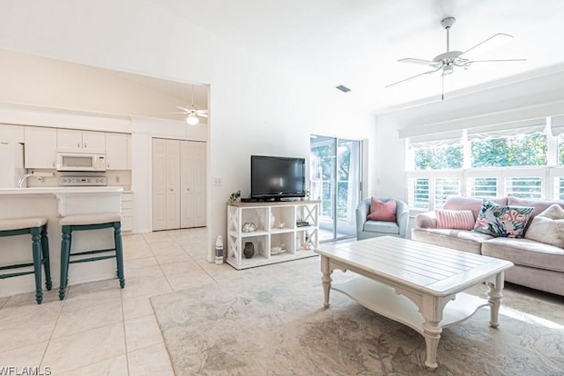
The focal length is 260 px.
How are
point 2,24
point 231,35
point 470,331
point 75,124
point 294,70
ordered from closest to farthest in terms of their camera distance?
point 470,331 < point 2,24 < point 231,35 < point 294,70 < point 75,124

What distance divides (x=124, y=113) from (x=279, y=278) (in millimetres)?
5060

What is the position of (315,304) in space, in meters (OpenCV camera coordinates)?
(0.30, 1.07, 2.44)

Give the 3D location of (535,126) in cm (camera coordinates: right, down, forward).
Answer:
(343, -83, 363)

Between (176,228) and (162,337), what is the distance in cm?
440

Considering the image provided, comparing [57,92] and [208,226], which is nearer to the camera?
[208,226]

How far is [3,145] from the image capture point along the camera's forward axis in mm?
4475

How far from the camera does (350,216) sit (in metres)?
5.55

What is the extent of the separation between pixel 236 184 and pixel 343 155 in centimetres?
260

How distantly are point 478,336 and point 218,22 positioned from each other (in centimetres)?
410

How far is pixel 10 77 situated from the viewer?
192 inches

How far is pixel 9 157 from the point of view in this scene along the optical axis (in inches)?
177

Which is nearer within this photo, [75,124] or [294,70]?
[294,70]

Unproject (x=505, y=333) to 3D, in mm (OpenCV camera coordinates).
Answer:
(1669, 1090, 2002)

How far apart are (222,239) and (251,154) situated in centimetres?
130

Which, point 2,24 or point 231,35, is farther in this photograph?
point 231,35

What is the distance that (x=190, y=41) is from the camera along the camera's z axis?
3.42 m

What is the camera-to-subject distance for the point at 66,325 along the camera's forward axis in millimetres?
2053

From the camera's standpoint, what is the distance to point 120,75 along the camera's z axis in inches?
224

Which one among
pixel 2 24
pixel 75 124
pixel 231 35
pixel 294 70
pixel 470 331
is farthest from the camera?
pixel 75 124

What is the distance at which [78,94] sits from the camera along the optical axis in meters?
5.40

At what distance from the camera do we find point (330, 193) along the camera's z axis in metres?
5.22

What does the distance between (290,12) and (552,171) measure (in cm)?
390
